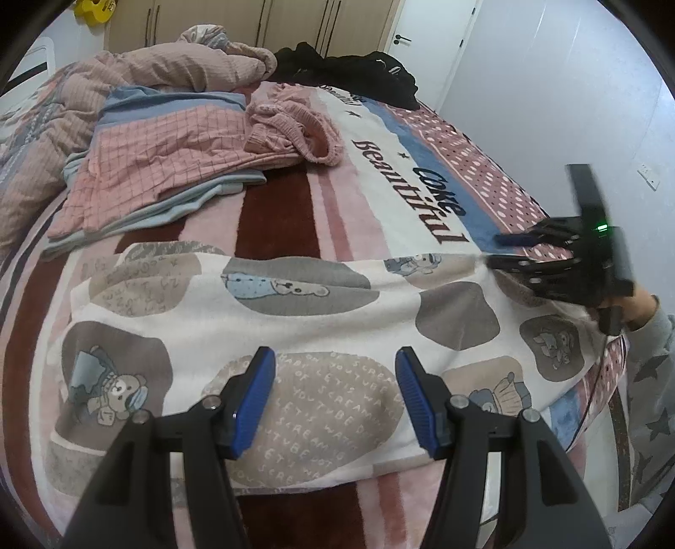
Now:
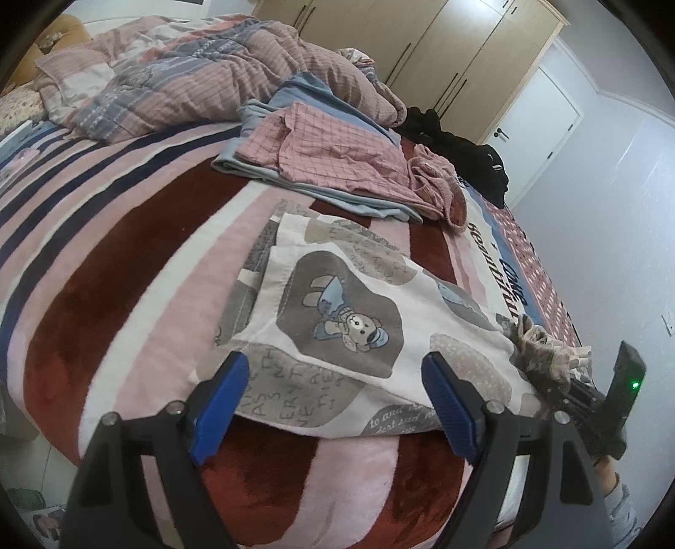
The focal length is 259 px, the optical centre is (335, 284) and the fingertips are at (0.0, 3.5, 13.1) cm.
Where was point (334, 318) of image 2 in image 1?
[96, 393]
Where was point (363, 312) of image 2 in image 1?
[127, 371]
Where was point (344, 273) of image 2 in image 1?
[96, 336]
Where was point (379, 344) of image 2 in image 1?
[137, 407]
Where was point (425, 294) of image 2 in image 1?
[208, 305]
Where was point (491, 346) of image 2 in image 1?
[361, 331]
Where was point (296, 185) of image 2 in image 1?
[103, 232]
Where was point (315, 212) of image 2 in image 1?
[117, 255]
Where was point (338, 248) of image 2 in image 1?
[96, 305]
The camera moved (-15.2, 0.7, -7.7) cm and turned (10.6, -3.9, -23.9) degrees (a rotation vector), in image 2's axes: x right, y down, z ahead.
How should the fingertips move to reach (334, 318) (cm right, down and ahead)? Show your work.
In image 1: (96, 393)
Lens distortion: too large to triangulate
Depth ≈ 16.9 cm
Right of the camera = (x - centre x) * depth / focal length = (334 - 335) * 16.9 / 259 = -0.1 cm
Down from the camera = (y - centre y) * depth / focal length = (318 - 284) * 16.9 / 259 = 2.2 cm
From the fingertips = (right, down, depth) - fingertips = (-0.1, 2.2, 16.9) - (0.0, 3.5, 13.1) = (-0.1, -1.3, 3.8) cm
Between the fingers? no
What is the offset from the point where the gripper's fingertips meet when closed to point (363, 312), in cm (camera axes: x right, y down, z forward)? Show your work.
In image 1: (127, 371)
Lens distortion: too large to triangulate
Depth ≈ 18.7 cm
Right of the camera = (x - centre x) * depth / focal length = (363 - 335) * 18.7 / 259 = 2.0 cm
Down from the camera = (y - centre y) * depth / focal length = (312 - 284) * 18.7 / 259 = 2.0 cm
From the fingertips = (right, down, depth) - fingertips = (2.0, 2.0, 18.7) - (0.0, 3.5, 13.1) = (2.0, -1.5, 5.6) cm
Between the fingers? no
